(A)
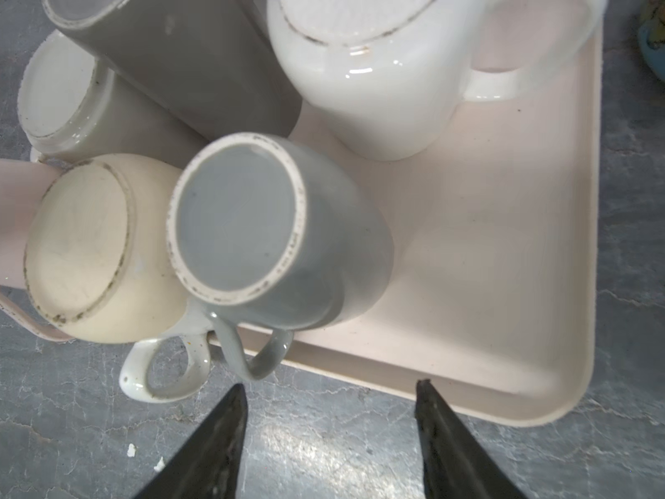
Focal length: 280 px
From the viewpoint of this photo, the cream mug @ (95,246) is 0.118 m away.
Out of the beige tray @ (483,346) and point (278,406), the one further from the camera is point (278,406).
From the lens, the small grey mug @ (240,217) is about 0.089 m away.
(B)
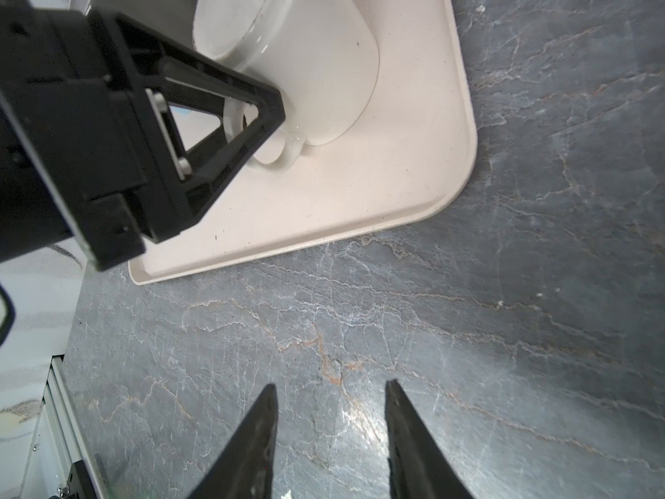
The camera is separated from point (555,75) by 0.128 m.
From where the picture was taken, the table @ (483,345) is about 0.135 m away.
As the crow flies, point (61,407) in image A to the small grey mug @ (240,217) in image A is 0.292 m.
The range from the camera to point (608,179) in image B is 0.115 m.
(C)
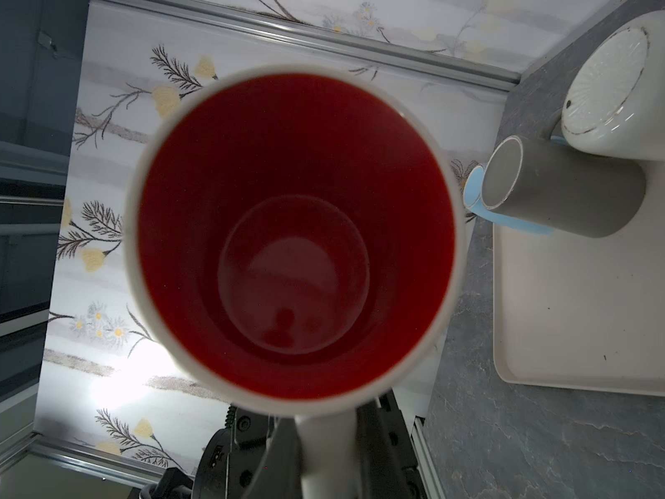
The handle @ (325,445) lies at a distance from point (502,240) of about 0.497 m.
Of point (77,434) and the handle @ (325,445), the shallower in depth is the handle @ (325,445).
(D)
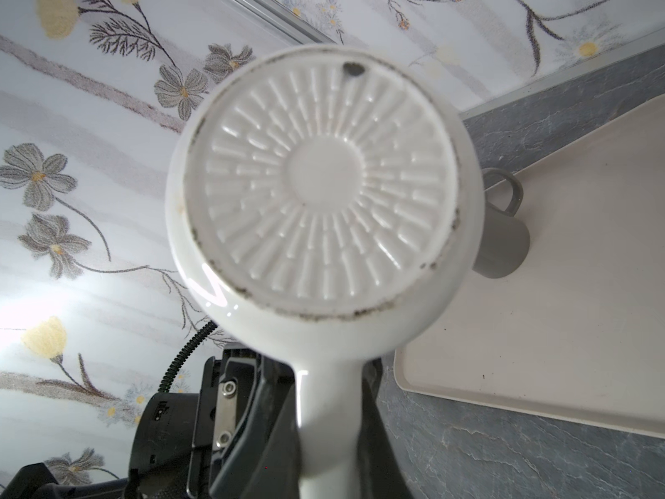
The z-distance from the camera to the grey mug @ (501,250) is 0.330 m.
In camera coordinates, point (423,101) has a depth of 0.081 m.
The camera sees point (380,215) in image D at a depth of 0.075 m.
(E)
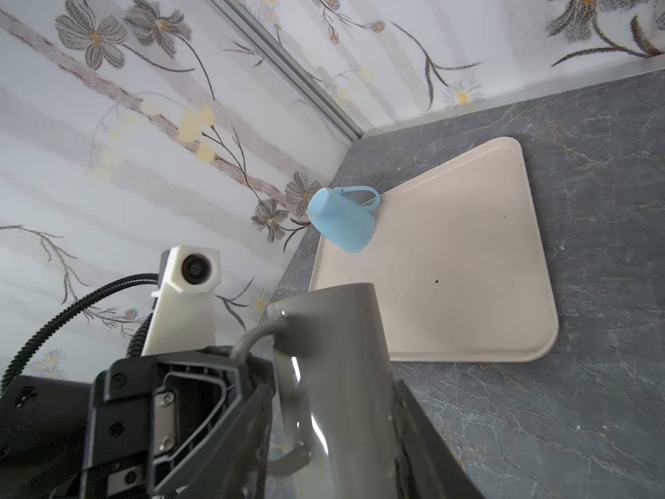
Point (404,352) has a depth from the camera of 0.355 m.
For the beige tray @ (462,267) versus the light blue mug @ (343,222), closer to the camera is the beige tray.
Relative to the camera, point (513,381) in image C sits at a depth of 0.370 m.
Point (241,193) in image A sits 0.090 m from the camera.
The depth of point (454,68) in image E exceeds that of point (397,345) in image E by 0.088 m.
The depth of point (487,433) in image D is 0.312 m.
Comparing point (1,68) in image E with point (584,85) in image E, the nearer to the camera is point (584,85) in image E.
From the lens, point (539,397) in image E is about 0.246 m away.
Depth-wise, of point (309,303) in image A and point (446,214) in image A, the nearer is point (309,303) in image A.
